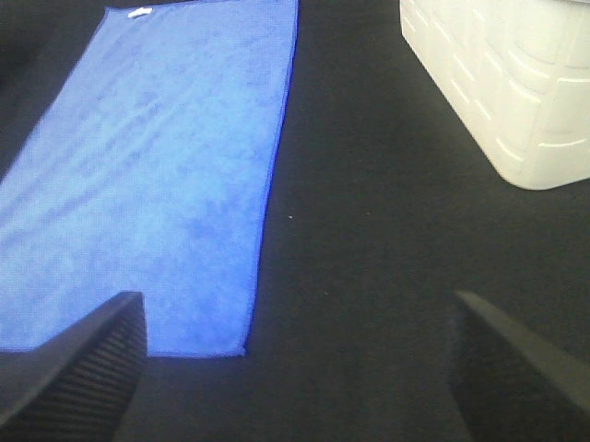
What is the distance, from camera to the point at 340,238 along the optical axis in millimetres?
338

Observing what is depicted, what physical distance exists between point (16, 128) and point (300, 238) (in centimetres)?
35.1

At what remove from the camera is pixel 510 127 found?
0.29 m

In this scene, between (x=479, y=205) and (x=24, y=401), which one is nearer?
(x=24, y=401)

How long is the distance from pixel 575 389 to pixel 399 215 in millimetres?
268

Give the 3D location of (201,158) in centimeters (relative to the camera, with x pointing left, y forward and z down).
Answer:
(8.4, 41.2, -4.1)

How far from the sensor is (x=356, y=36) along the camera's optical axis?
18.55 inches

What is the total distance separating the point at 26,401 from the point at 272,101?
38.9 cm

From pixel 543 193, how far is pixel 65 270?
36.5cm

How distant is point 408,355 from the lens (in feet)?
0.92

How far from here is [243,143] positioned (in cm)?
41.3

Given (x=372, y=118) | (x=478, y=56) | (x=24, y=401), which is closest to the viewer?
(x=24, y=401)

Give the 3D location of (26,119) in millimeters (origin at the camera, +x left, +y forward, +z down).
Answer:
(287, 498, -92)

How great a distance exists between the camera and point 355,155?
38.1 centimetres

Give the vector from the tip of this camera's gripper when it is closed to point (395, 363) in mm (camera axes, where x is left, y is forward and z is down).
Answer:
(-60, 160, 64)

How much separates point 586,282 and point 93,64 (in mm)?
520

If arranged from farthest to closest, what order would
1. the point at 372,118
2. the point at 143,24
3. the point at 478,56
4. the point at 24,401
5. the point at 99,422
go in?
the point at 143,24, the point at 372,118, the point at 478,56, the point at 99,422, the point at 24,401

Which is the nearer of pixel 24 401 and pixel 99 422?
pixel 24 401

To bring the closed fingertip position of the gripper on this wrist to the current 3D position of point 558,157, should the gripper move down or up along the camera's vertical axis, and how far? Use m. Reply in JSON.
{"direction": "up", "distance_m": 0.061}

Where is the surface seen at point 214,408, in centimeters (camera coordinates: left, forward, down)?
(5.0, 28.8, 12.6)

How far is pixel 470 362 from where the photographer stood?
0.345 ft

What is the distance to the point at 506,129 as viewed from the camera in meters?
0.30

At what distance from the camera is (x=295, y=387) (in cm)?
28.4

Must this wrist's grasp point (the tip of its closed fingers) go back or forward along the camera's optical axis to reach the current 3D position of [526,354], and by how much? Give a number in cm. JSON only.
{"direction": "back", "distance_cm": 3.4}

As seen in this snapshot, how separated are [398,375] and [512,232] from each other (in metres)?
0.12

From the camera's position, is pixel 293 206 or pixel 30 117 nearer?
pixel 293 206

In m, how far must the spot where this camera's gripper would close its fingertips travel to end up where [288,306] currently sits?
0.20
